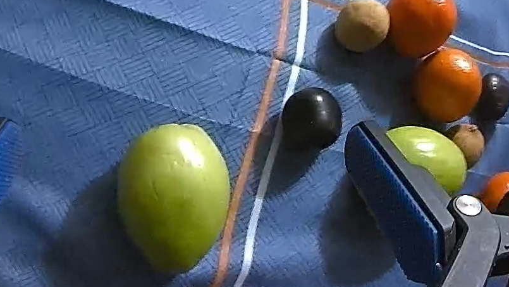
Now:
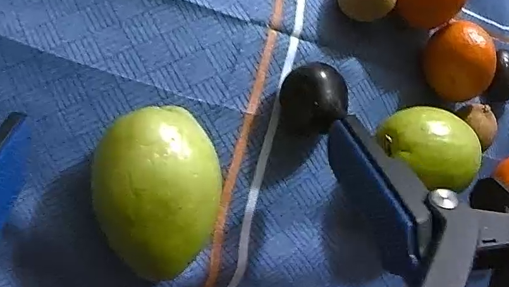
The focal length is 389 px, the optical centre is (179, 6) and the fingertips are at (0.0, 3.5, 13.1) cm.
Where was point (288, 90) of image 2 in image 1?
[289, 112]
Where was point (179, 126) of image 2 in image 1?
[195, 140]
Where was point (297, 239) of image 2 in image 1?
[297, 243]
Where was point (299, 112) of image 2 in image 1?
[296, 131]
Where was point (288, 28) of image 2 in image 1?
[290, 57]
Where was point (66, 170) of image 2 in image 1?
[94, 179]
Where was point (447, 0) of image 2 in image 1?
[434, 31]
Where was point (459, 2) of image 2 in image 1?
[446, 31]
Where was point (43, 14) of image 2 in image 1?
[75, 44]
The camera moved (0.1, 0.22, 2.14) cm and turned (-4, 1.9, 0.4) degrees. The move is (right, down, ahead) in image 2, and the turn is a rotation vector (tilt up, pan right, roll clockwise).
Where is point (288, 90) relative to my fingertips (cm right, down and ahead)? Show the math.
Same point in image 1: (289, 112)
Lens distortion: too large to triangulate
Depth by eye ≈ 12.6 cm
Right of the camera ≈ 3.7 cm
Down from the camera ≈ 2.8 cm
Offset = (right, down, depth) - fingertips = (3.7, 2.8, 12.6) - (0.0, 3.5, 13.1) = (3.7, -0.7, -0.5) cm
Between the fingers? maybe
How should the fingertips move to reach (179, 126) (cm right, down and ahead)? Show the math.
Same point in image 1: (195, 140)
Lens distortion: too large to triangulate
Depth by eye ≈ 10.1 cm
Right of the camera = (x - centre x) · depth / focal length = (179 - 179) · 10.1 / 389 = 0.0 cm
Down from the camera = (y - centre y) · depth / focal length = (126 - 6) · 10.1 / 389 = 3.1 cm
Offset = (right, down, depth) - fingertips = (0.0, 3.1, 10.1) - (0.0, 3.5, 13.1) = (0.0, -0.4, -3.0) cm
Between the fingers? maybe
